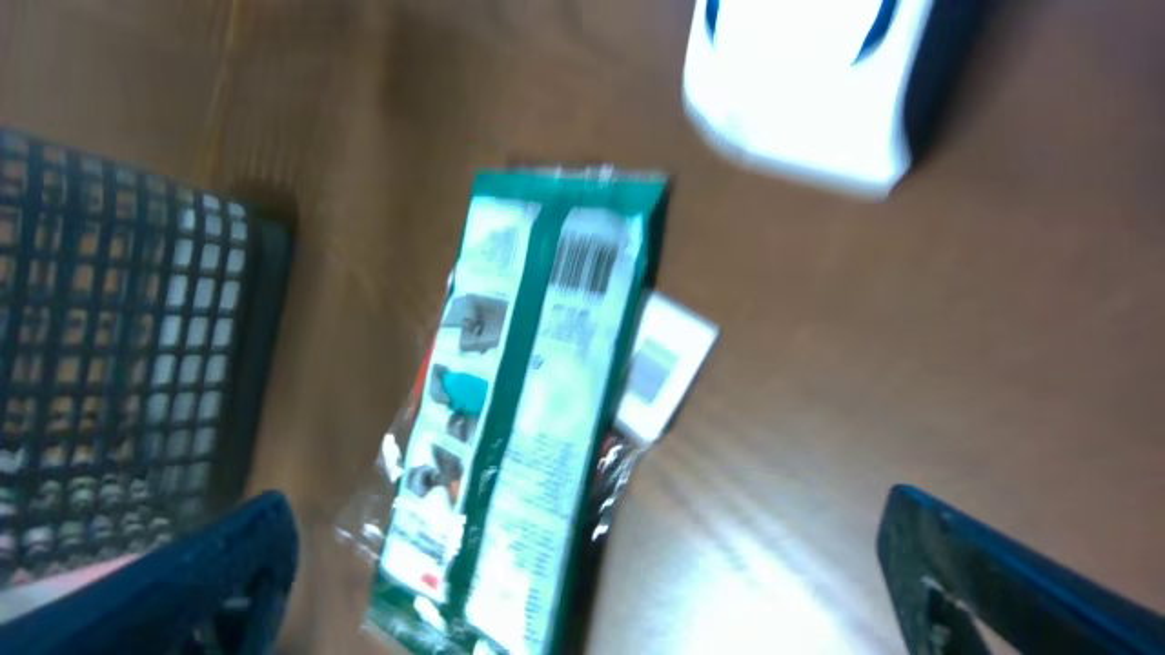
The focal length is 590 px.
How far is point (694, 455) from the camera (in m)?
0.288
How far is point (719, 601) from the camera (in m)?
0.273
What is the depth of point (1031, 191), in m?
0.212
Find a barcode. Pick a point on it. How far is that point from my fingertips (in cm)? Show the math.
Where the fingertips would meet: pixel (575, 541), depth ~ 9.5 cm
Barcode: pixel (588, 253), depth ~ 31.7 cm
Forward = object depth - fingertip depth = 31.7 - 9.5 = 22.2 cm
Right of the fingertips ~ 0.6 cm
Down from the fingertips ~ -7.3 cm
Total distance = sqrt(forward**2 + right**2 + down**2) = sqrt(22.2**2 + 0.6**2 + (-7.3)**2) = 23.4 cm
